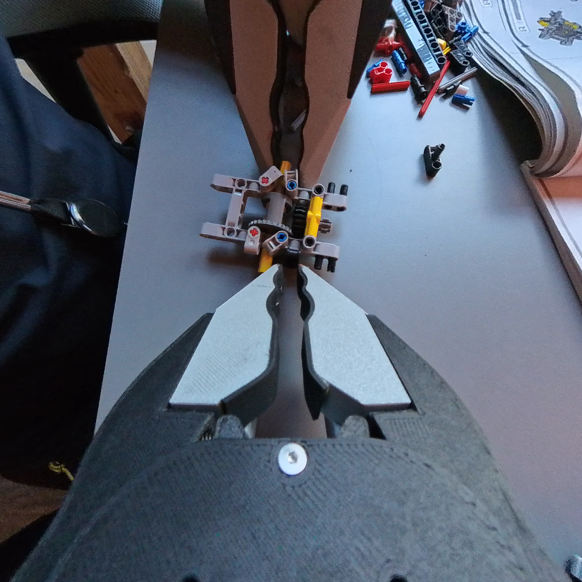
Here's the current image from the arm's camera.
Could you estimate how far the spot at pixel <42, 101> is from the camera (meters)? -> 0.183 m from the camera.
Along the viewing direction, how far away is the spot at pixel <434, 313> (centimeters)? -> It's about 15.1 cm away.
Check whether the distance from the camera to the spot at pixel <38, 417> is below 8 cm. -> No.
